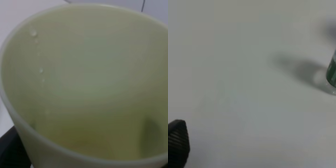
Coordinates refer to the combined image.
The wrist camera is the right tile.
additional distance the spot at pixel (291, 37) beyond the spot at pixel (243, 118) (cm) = 12
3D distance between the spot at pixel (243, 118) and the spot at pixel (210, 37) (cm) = 22
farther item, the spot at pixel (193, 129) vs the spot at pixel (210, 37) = spot at pixel (210, 37)
